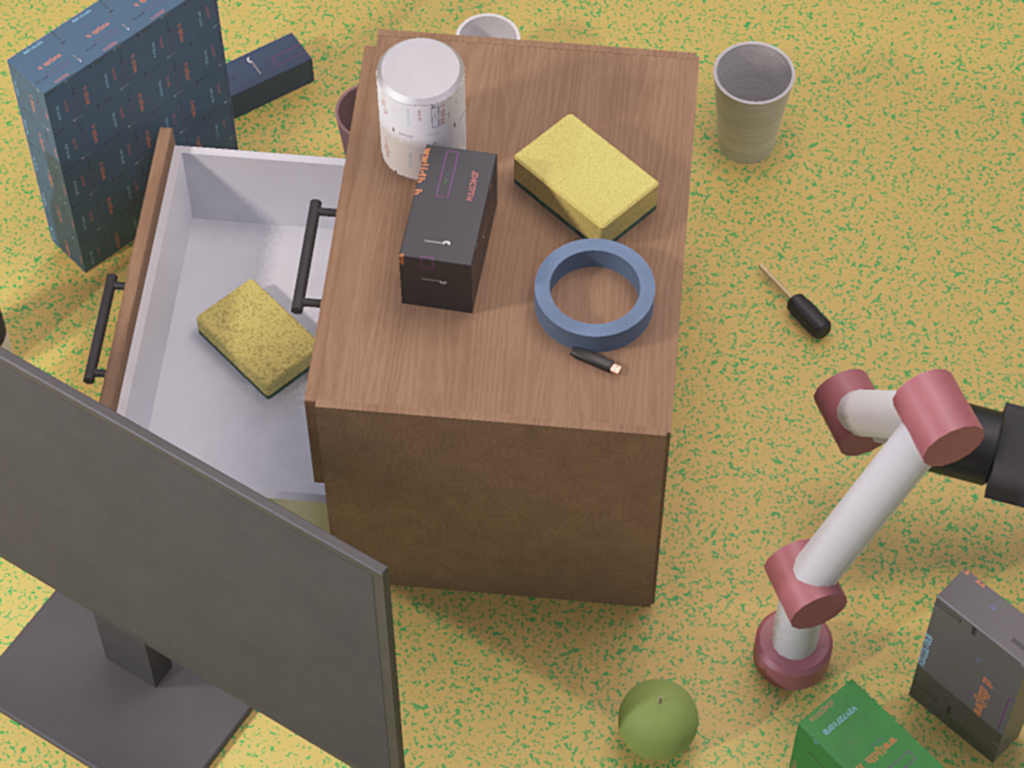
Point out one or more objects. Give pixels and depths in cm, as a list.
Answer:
- plug (595, 360): 212.1 cm

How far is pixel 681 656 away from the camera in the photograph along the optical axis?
230.7 cm

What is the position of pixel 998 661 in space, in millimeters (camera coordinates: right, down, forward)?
(402, 229, 2125)

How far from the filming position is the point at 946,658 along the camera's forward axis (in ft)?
7.182

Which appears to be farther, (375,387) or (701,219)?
(701,219)

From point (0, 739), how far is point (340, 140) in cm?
72.7

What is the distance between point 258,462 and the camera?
2407mm

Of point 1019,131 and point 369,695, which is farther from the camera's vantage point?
point 1019,131

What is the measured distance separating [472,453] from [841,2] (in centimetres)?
84.5

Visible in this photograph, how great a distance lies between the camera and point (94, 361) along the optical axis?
2.386 meters

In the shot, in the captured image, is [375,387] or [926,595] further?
[926,595]

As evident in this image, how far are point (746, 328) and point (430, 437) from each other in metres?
0.488

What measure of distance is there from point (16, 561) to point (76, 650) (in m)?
0.132

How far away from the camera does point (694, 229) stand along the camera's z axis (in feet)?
8.431

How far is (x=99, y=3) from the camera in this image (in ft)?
7.768

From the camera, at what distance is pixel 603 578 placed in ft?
7.539

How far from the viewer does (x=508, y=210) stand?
2.217m

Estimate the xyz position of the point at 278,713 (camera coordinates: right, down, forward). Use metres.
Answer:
(-0.192, 0.271, 2.115)
